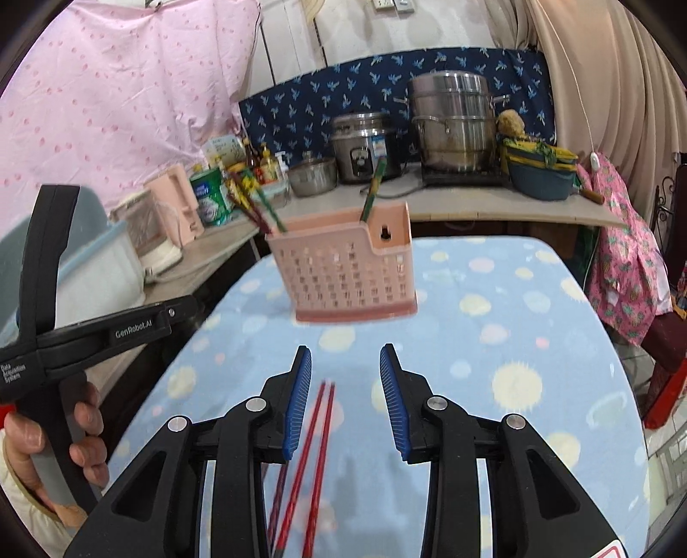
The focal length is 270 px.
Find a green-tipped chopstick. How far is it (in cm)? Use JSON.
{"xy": [363, 216], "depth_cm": 30.1}
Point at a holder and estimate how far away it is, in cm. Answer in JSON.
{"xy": [344, 268], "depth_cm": 33.7}
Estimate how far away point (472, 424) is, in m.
0.064
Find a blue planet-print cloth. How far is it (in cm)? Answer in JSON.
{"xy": [504, 334], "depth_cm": 29.5}
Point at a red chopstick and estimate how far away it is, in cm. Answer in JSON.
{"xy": [316, 498], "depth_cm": 18.7}
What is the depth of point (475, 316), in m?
0.335
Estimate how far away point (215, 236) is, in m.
0.686
